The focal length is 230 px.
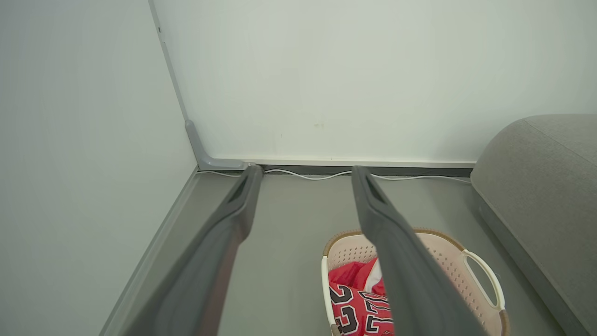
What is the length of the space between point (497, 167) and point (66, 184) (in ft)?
2.752

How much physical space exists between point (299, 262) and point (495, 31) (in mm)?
735

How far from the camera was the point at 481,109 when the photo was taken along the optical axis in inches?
25.58

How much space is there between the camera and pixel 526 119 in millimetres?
500

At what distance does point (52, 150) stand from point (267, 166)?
53.0cm

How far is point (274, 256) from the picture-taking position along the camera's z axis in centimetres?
54.5

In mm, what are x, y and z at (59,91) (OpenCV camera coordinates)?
(-331, -97, 297)

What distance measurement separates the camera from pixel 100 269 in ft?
1.184

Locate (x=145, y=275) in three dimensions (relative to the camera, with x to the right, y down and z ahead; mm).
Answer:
(-339, 254, 494)

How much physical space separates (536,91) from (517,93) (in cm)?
5.5

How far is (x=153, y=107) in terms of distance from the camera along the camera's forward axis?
1.667 feet

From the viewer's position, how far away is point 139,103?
0.464 meters

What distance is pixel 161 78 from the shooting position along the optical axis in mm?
536

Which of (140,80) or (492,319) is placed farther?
(140,80)

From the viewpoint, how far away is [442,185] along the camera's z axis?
738 mm

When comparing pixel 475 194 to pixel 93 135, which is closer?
pixel 93 135

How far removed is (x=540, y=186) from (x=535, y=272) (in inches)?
6.84

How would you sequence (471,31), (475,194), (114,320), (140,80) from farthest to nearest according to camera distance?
1. (475,194)
2. (471,31)
3. (140,80)
4. (114,320)

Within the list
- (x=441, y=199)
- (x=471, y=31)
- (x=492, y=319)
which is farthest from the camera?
(x=441, y=199)

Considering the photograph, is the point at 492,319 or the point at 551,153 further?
the point at 551,153

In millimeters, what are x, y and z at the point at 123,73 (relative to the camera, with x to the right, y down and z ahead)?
(-330, -167, 418)

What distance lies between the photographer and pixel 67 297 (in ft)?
0.989

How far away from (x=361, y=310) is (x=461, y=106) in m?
0.619
